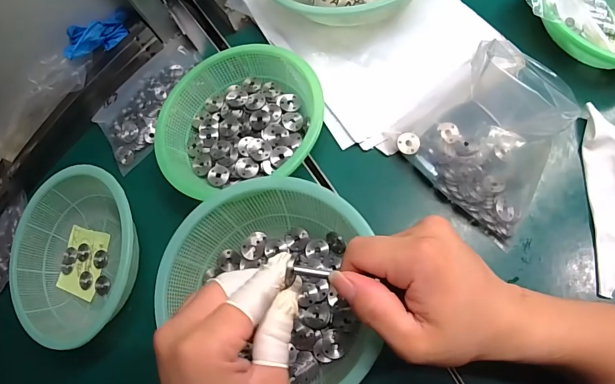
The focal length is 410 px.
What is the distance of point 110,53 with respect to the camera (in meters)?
0.442

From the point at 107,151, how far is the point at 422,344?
43.2 cm

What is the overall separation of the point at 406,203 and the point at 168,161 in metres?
0.227

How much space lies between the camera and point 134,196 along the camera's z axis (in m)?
0.433

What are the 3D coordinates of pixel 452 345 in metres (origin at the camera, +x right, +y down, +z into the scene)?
(0.083, 0.085, 0.209)

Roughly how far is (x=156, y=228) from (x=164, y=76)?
18.9 cm

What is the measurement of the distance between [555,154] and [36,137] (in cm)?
58.5

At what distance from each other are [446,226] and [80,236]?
0.403 meters

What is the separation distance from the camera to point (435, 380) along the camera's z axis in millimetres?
302

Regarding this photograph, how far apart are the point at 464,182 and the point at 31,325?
0.455 metres

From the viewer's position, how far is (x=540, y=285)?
1.035ft

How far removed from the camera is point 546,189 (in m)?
0.338

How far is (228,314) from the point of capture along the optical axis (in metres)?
0.202

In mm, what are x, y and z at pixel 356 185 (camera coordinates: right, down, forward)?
(46, -6, 382)

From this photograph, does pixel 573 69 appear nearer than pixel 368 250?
No

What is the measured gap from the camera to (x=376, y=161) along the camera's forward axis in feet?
1.256

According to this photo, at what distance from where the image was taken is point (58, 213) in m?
0.428

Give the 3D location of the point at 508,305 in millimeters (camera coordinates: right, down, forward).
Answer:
(124, 67, 223)

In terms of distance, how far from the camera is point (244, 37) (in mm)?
472
